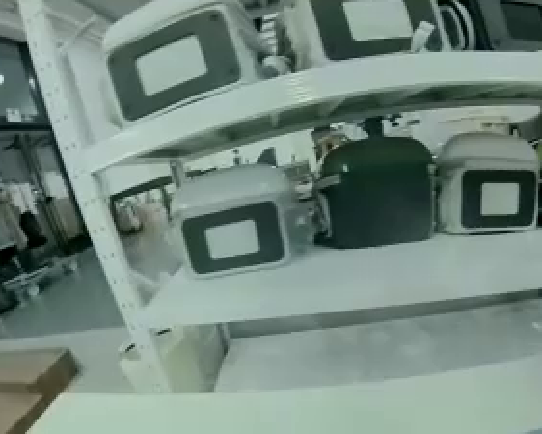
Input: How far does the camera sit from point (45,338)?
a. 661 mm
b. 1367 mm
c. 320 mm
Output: b.
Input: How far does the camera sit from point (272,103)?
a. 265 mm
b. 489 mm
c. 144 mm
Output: b.
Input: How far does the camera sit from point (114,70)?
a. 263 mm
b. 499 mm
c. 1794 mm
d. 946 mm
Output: b.
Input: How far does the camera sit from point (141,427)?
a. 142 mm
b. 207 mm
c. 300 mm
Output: a.
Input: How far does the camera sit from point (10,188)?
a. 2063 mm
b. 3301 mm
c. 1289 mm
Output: b.
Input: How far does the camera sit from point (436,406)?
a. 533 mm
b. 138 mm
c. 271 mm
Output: b.
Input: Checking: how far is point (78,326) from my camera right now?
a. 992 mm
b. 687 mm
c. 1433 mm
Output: c.
